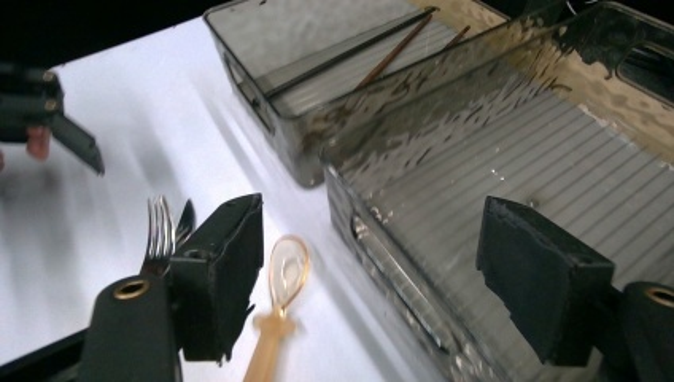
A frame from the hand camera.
**Tell me how far into the scene the surface at (450, 175) sits, measured from the camera.**
The camera is 10.5 inches from the surface at (450, 175).

**What margin of depth does the surface at (48, 99) have over the surface at (224, 288)?**
5.8 inches, approximately.

**How far is the surface at (584, 276) from me, looking through this camera?**
Approximately 2.5 inches.

